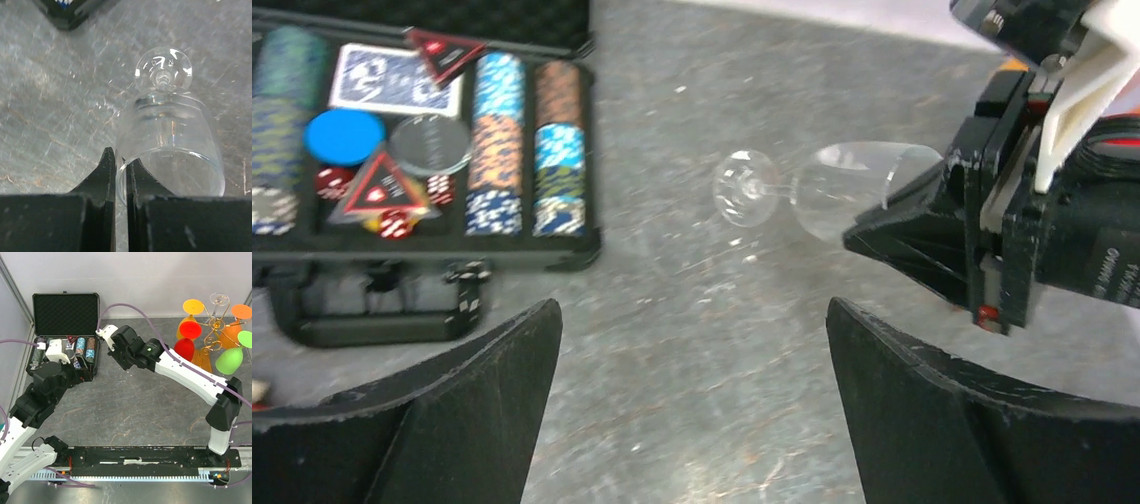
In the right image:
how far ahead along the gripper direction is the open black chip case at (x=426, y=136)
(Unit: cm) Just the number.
23
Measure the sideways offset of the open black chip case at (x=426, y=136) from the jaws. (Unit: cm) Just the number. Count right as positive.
-23
